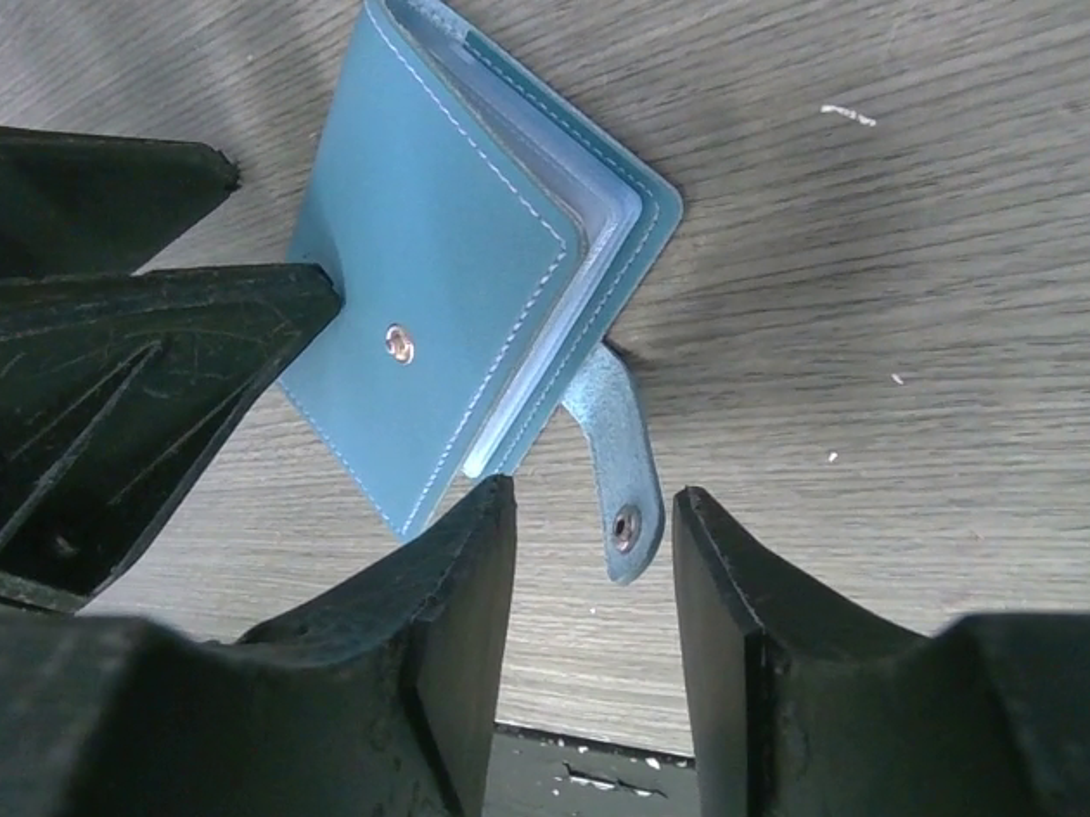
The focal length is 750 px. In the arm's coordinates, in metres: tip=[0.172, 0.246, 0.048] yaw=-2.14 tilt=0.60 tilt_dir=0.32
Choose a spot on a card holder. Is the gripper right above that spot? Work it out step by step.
Card holder: at (488, 224)
Spot straight below the gripper: (621, 472)
Offset right in the picture ≈ -0.023 m
Offset up in the picture ≈ 0.052 m
Picture right, in the arm's axes = (cos(yaw), sin(yaw)) = (cos(-2.14), sin(-2.14)) = (-0.539, -0.842)
Picture up, in the arm's axes = (-sin(yaw), cos(yaw)) = (0.842, -0.539)
Move = offset right × picture right + offset up × picture up = -0.023 × (-0.539, -0.842) + 0.052 × (0.842, -0.539) = (0.056, -0.009) m
Target = tip + move = (0.172, 0.246) + (0.056, -0.009) = (0.228, 0.237) m
Length of the move = √(0.056² + (-0.009)²) = 0.057 m
Lined up (within 0.02 m)? 0.057 ≥ 0.02, so no
